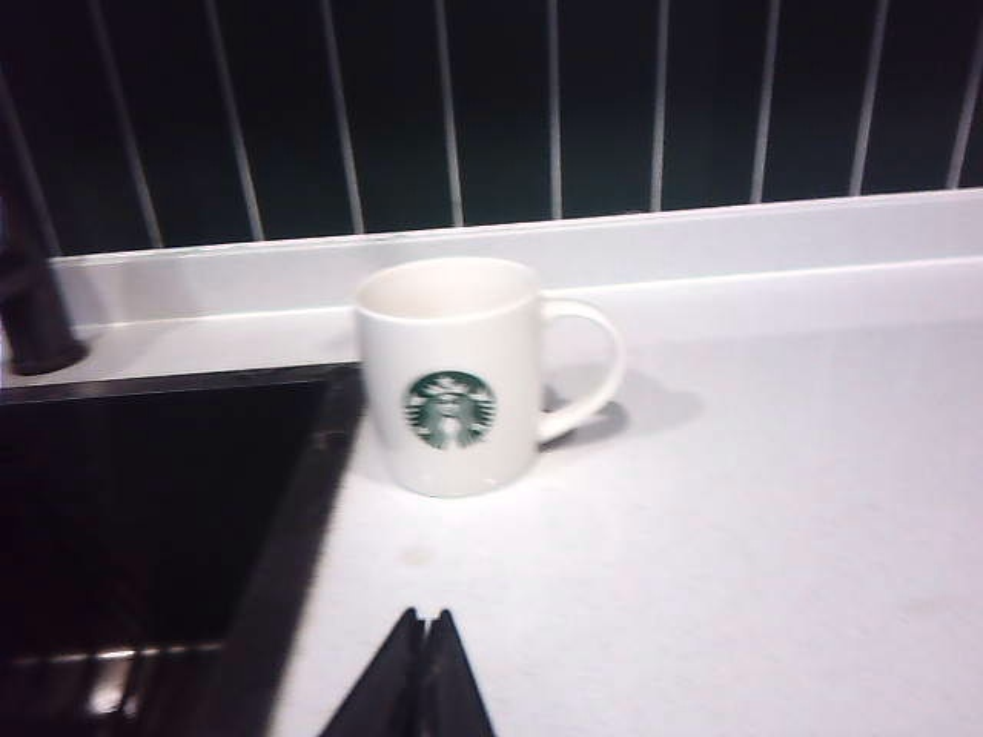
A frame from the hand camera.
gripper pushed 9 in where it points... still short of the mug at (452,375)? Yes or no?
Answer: no
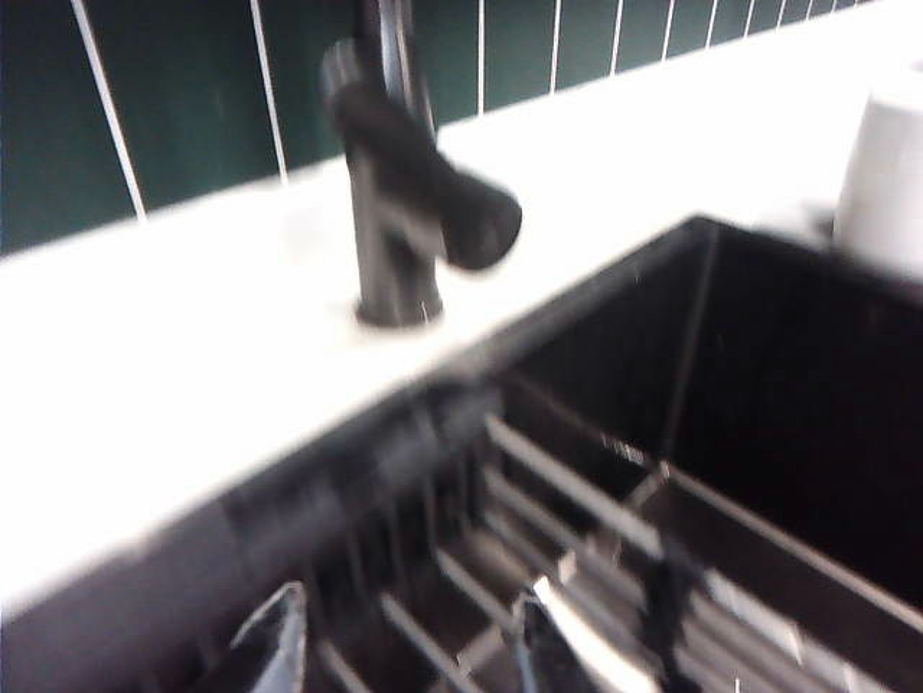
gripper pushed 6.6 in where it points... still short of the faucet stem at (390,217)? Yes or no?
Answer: yes
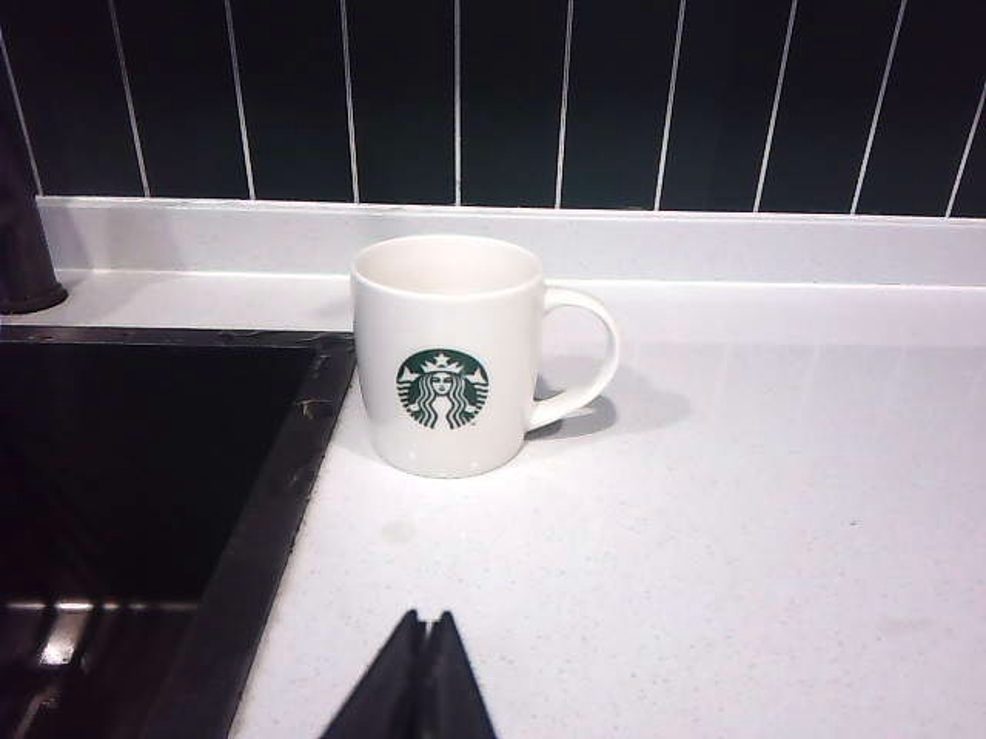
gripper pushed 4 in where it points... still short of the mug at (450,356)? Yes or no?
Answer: yes
